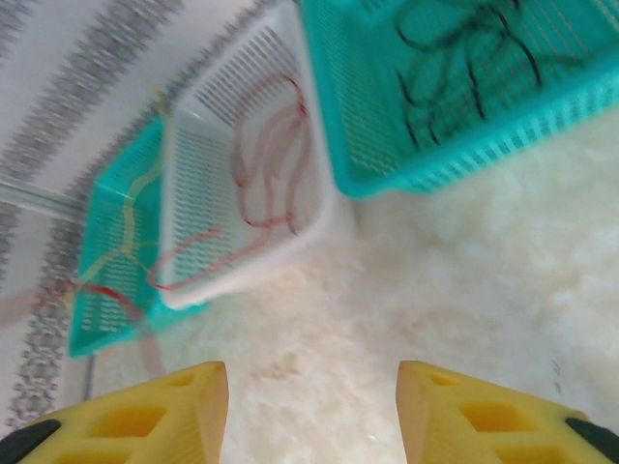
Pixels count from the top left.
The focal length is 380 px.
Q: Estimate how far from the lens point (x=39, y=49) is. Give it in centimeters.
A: 56.1
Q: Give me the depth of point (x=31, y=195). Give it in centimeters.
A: 82.9
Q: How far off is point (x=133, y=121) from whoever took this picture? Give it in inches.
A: 27.6
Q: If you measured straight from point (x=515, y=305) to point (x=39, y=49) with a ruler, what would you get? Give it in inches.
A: 27.9
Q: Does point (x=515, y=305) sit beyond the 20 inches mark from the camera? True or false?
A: false
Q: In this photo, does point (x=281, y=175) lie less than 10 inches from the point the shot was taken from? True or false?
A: false
